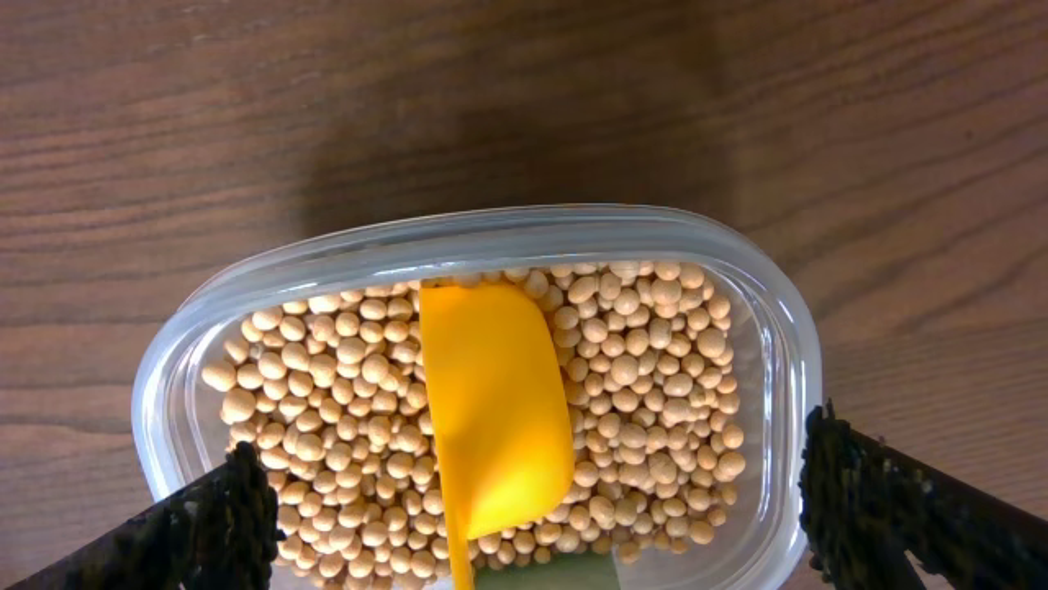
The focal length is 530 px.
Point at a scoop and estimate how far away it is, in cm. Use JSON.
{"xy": [493, 371], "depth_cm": 13.0}
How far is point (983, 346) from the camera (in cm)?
20.4
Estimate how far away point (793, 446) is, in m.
0.136
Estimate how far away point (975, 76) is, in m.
0.174
